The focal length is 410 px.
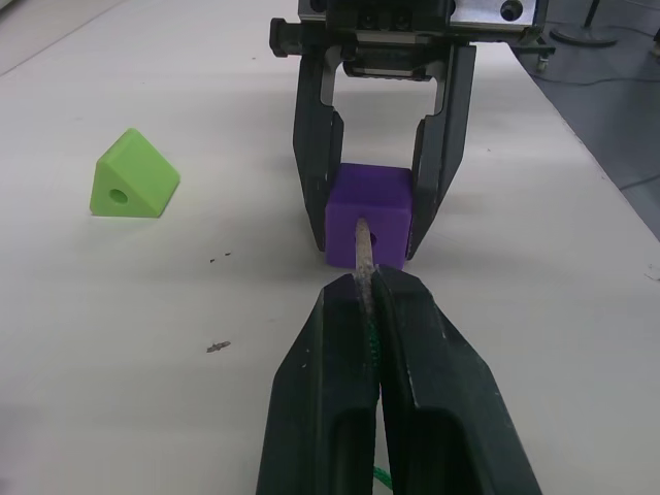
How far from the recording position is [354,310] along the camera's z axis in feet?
0.252

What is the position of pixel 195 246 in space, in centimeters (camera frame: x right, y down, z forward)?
(-5.4, 0.0, 16.3)

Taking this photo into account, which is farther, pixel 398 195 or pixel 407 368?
pixel 398 195

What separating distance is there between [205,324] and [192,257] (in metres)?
0.034

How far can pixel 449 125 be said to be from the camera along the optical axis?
13.6 centimetres

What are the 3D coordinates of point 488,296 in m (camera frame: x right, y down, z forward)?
(0.055, 0.017, 0.140)

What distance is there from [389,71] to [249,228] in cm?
8.5

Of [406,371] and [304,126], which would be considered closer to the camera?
[406,371]

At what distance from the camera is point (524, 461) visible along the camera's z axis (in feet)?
0.173

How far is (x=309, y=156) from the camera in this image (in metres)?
0.143

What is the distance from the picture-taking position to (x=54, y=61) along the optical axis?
32.9 cm

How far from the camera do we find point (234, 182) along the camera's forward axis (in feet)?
0.641

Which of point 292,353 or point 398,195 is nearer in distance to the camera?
point 292,353

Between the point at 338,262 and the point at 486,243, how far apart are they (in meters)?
0.060

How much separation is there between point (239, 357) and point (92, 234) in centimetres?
9.4

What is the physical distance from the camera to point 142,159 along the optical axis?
6.98 inches

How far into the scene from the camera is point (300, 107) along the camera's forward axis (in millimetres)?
146

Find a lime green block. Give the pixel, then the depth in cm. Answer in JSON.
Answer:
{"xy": [135, 175], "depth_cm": 17.1}
